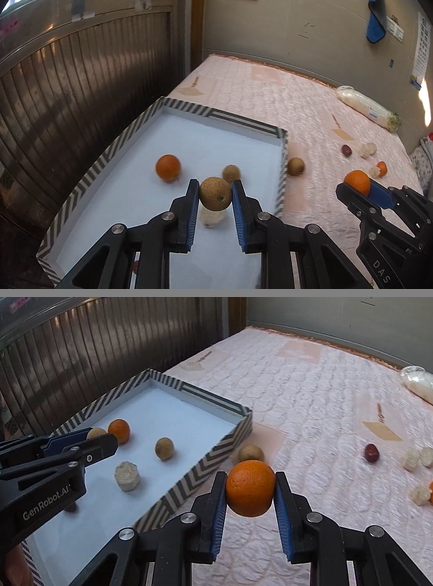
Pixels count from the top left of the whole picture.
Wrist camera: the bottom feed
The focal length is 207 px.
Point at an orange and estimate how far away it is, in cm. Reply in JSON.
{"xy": [250, 489], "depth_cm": 10.2}
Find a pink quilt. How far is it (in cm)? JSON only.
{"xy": [311, 395], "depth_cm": 33.9}
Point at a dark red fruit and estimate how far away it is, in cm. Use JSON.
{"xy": [371, 452], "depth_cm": 22.9}
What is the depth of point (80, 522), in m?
0.156
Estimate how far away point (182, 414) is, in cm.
29.4
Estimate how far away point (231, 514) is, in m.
0.187
